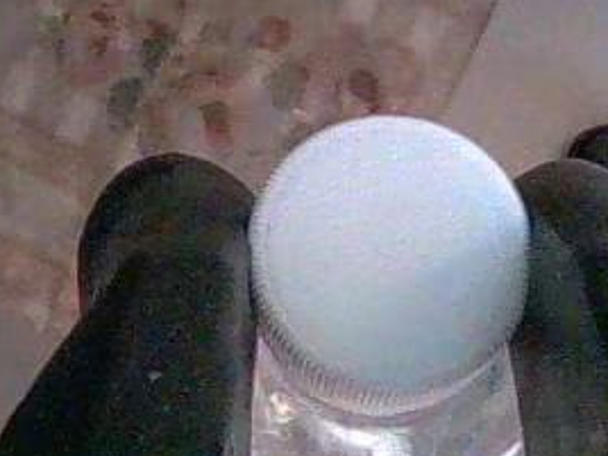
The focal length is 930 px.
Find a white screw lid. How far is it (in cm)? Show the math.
Location: (389, 228)
Endpoints: (389, 116), (389, 411)
Apparent size = 411 - 116 = 295 px
Real size ≈ 2.9 cm
Depth = focal length × real size / apparent size = 930 × 2.9 / 295 = 9.1 cm
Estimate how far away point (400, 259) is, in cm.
8.8
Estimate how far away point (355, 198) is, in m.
0.090
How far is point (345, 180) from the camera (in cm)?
9.1
